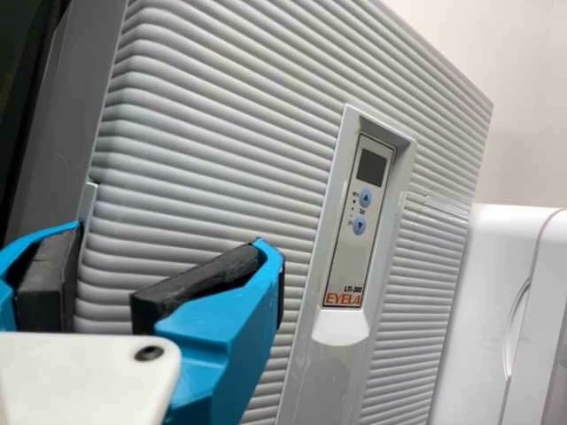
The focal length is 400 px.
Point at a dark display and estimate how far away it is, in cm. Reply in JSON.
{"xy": [373, 164], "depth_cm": 24.3}
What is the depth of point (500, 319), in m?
0.306
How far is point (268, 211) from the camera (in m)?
0.197
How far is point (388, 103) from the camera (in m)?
0.242
